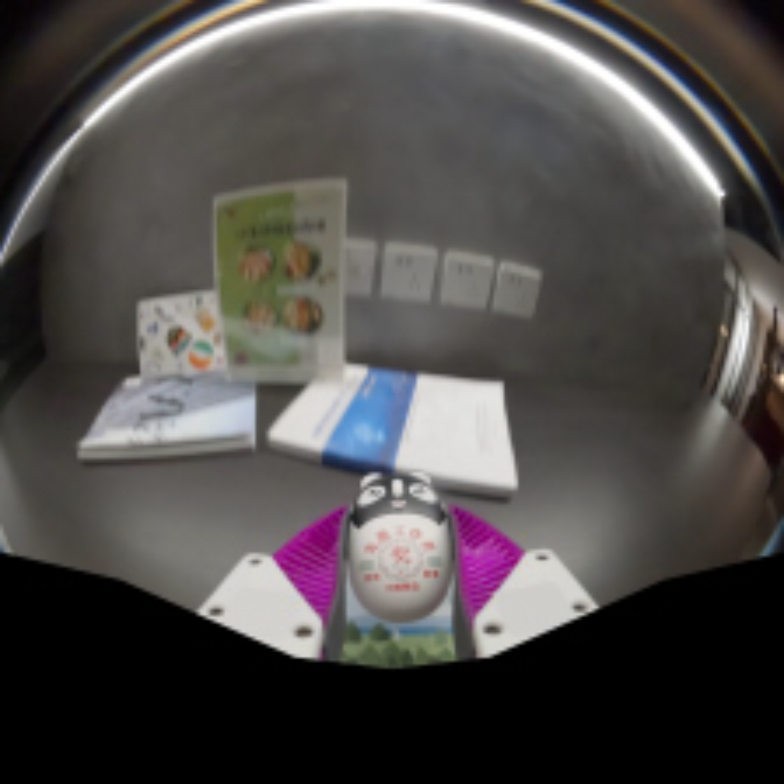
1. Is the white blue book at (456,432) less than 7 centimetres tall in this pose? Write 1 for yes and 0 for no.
1
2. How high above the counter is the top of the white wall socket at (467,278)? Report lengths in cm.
23.6 centimetres
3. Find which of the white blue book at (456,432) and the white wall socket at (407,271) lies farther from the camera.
the white wall socket
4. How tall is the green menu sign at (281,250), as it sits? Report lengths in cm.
31.5 centimetres
